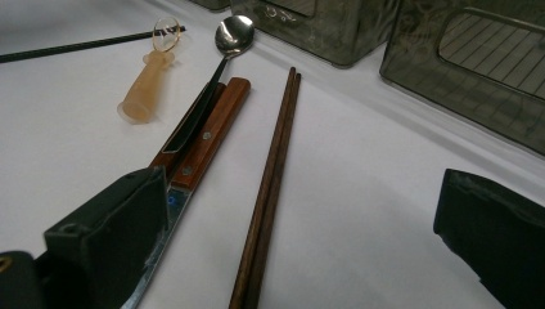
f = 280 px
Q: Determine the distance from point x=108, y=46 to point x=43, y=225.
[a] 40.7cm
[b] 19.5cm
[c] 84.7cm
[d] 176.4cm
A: b
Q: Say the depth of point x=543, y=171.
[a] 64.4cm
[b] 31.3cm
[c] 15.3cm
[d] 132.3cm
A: c
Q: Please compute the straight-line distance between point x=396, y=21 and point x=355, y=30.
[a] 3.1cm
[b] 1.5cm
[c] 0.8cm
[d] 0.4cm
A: a
